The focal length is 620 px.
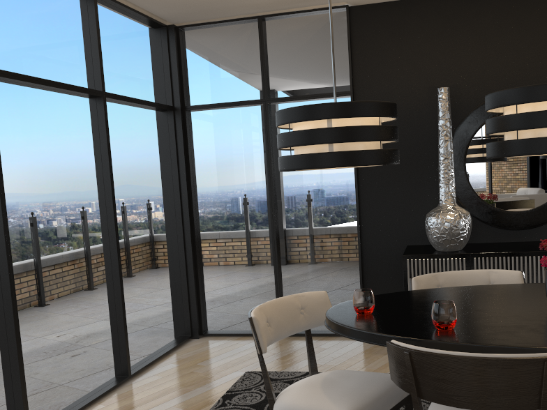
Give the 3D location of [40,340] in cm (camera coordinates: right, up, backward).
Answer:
(-136, -80, -361)

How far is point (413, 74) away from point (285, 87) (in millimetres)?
1062

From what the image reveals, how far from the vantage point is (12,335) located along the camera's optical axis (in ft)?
10.9

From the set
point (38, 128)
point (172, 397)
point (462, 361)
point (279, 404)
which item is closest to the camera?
point (462, 361)

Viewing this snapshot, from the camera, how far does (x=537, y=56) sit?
4.72m

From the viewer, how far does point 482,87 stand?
191 inches

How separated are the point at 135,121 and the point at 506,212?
299 centimetres

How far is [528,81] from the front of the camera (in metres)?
4.75

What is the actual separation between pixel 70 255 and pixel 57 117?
0.86m

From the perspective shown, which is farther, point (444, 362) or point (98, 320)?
point (98, 320)

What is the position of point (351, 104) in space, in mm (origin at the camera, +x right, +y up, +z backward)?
(312, 399, -2482)

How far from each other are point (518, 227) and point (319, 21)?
2.32 metres

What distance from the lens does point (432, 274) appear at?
3407 millimetres

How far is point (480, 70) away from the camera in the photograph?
4840mm

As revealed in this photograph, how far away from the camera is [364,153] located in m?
2.50

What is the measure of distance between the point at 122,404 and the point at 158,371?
2.11ft

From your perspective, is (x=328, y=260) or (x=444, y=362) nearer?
(x=444, y=362)

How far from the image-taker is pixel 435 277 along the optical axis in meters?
3.39

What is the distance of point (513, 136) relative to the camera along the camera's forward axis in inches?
97.0

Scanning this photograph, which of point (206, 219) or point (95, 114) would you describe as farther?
point (206, 219)

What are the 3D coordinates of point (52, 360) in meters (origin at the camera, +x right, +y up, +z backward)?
(-1.33, -0.94, -3.70)

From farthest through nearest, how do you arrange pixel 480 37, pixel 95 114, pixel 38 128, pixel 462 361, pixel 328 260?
pixel 328 260 → pixel 480 37 → pixel 95 114 → pixel 38 128 → pixel 462 361

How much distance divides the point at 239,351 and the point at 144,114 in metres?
2.05
